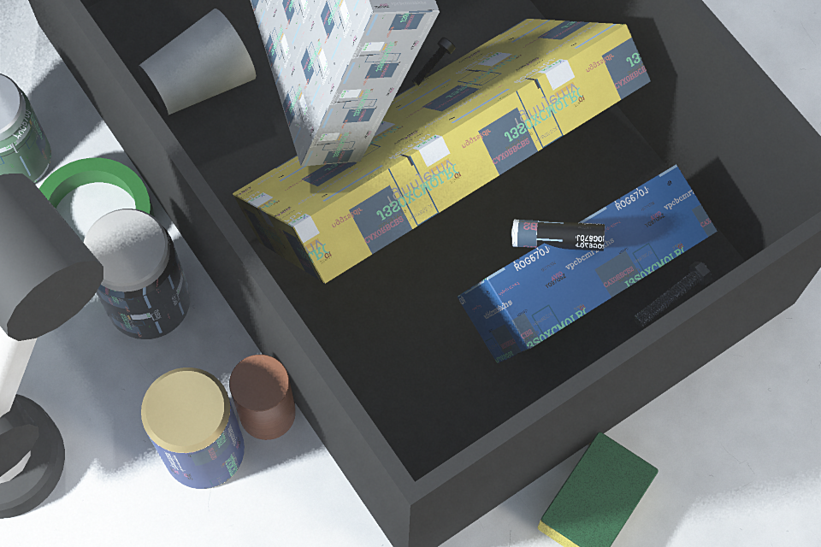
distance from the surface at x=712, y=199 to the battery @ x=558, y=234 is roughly 0.200 m
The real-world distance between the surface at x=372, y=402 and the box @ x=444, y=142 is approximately 0.236 m.
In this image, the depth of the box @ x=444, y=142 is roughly 1.116 m.
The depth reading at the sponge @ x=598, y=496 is 1.155 m.
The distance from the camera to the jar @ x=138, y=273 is 1.128 m.
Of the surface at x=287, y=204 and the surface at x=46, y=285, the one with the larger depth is the surface at x=287, y=204.
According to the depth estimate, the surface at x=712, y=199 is 1.257 m from the camera.
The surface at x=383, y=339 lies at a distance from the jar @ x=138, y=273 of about 0.222 m.
